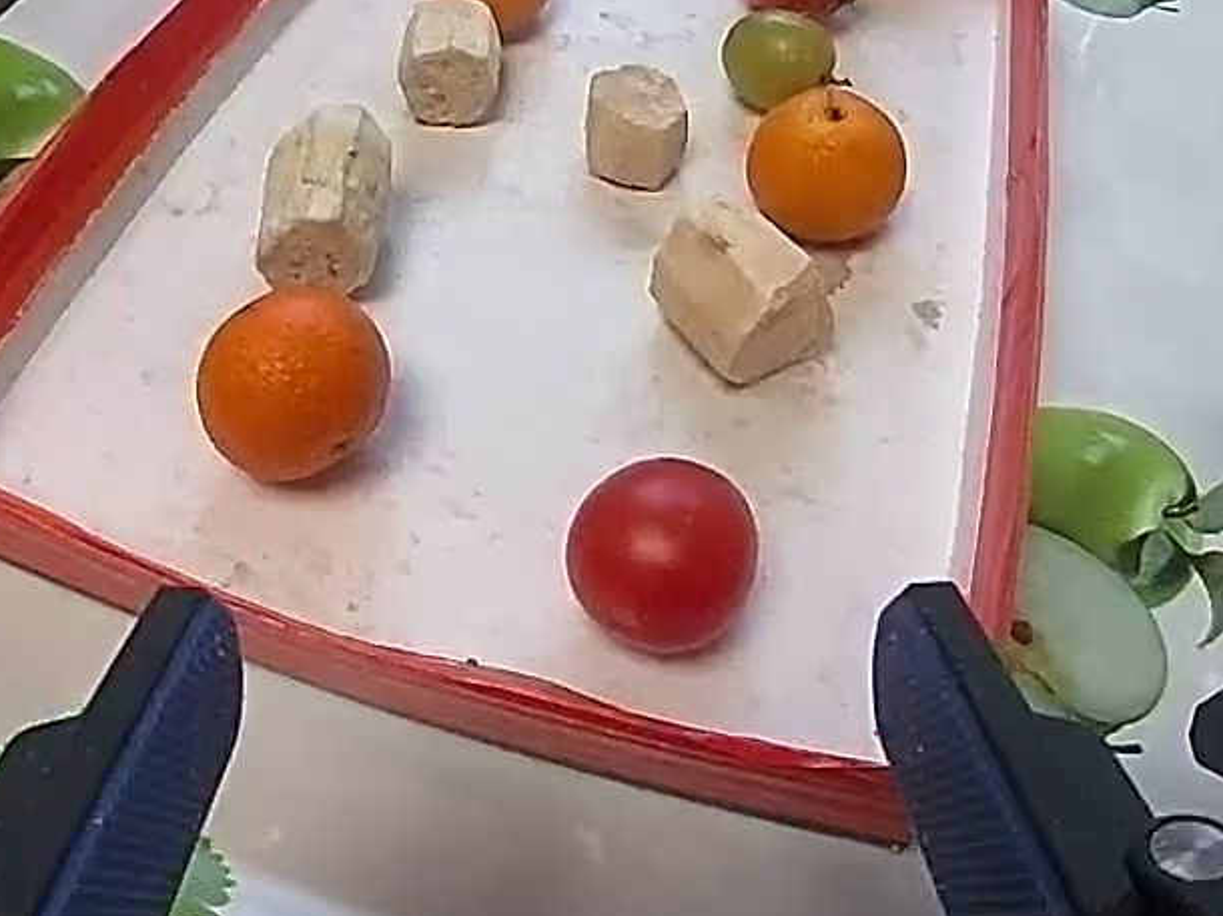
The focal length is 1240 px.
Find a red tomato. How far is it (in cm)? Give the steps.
Pixel: (666, 542)
Edge pixels: (626, 643), (697, 464)
Size in the image = √((697 − 626)² + (643 − 464)²) = 193 px
Physical size ≈ 3.2 cm
Distance from the camera = focal length × physical size ÷ size in the image = 1240 × 3.2 ÷ 193 = 20.6 cm
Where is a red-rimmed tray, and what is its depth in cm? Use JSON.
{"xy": [31, 405], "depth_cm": 23.9}
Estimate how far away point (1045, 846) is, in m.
0.08
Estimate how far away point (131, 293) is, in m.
0.26
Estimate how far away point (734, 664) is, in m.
0.21
